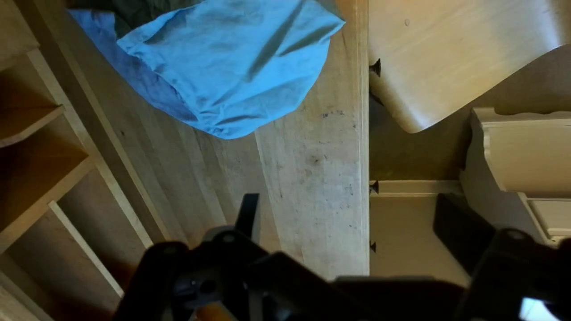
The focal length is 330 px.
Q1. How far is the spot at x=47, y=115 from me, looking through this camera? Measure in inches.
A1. 15.2

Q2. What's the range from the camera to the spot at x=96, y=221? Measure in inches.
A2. 20.2

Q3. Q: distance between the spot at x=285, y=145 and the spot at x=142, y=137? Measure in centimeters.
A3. 27.0

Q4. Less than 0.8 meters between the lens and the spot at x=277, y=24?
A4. yes

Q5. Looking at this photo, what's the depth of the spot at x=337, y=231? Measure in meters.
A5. 0.673

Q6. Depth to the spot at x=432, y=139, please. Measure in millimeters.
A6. 1341

